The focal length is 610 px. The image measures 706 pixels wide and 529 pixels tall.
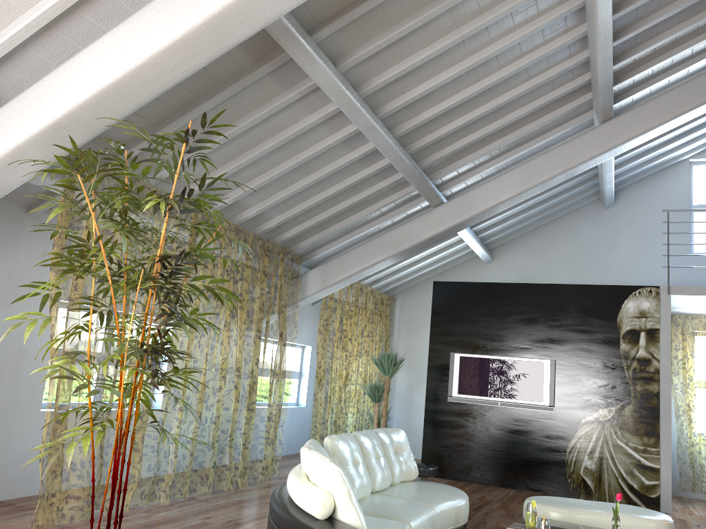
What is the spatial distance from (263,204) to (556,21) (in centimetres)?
312

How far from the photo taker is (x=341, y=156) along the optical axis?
19.2 ft

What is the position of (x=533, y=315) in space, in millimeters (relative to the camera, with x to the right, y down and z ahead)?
(2335, 656, 7918)

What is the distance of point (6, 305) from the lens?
476 cm

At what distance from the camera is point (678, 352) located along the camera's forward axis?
1321 cm

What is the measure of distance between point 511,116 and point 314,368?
16.9ft

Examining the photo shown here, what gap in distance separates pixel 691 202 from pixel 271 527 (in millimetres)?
8411

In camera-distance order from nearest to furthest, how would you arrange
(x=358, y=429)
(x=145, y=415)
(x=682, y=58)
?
1. (x=682, y=58)
2. (x=145, y=415)
3. (x=358, y=429)

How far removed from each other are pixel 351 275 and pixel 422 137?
2001mm

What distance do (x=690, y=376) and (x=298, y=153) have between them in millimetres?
11219

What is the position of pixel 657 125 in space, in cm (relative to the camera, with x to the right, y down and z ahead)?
(313, -143, 628)

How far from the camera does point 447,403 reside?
811 cm

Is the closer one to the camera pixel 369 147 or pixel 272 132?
pixel 272 132

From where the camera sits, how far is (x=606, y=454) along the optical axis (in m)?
7.26

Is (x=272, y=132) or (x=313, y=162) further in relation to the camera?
(x=313, y=162)

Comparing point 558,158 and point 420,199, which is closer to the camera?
point 558,158

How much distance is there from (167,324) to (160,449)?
523 centimetres

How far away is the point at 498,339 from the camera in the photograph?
26.3 feet

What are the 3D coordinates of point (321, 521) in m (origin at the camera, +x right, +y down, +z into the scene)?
(-0.14, 1.19, 2.82)

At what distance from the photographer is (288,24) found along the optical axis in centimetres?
372

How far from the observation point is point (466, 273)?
10093 mm

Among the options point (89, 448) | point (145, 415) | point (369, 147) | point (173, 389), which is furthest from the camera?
point (145, 415)

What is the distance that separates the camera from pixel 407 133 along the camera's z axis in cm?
587
